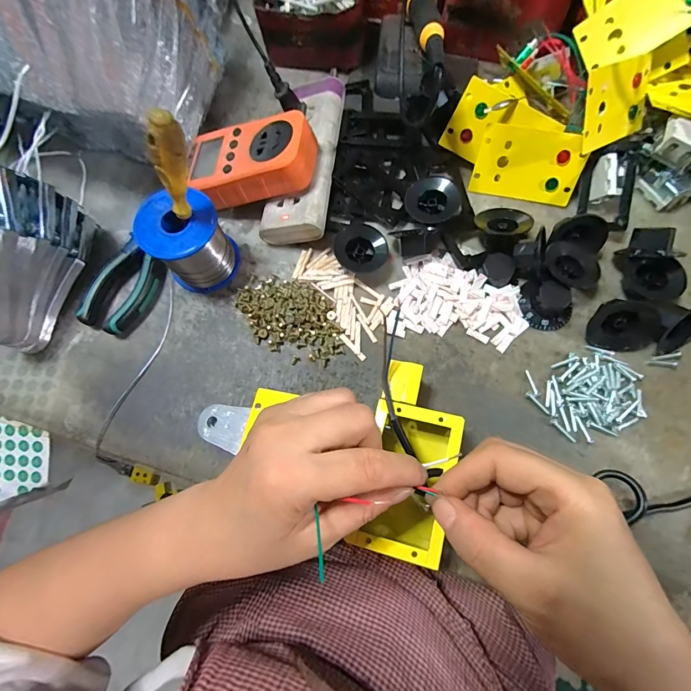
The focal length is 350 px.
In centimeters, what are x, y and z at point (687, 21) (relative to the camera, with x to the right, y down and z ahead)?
(27.5, -26.1, 28.3)

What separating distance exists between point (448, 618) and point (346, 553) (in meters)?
0.118

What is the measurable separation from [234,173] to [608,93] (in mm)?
319

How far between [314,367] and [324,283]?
0.079 meters

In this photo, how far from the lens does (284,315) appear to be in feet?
1.024

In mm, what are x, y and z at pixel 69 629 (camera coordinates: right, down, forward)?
(-163, 168, 209)

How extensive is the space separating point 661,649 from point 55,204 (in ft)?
1.464

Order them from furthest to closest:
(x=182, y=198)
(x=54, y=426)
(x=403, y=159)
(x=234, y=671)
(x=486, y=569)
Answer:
(x=403, y=159)
(x=54, y=426)
(x=182, y=198)
(x=234, y=671)
(x=486, y=569)

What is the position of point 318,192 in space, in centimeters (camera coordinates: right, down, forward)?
(-2.4, -13.6, 31.1)

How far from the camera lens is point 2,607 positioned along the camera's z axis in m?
0.221

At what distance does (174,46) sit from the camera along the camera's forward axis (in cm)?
31.2

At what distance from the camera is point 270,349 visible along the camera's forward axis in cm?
31.1

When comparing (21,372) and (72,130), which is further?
(72,130)

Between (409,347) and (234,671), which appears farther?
(409,347)

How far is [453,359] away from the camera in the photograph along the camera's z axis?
0.306 m

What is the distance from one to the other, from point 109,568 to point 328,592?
209 millimetres

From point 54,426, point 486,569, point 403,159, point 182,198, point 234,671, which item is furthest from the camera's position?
point 403,159

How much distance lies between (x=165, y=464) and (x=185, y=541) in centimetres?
11.8

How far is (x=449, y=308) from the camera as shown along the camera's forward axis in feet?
1.026

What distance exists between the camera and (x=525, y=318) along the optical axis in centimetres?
31.1

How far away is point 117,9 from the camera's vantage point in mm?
265

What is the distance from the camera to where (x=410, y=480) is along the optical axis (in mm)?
178

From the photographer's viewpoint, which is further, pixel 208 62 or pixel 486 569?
pixel 208 62
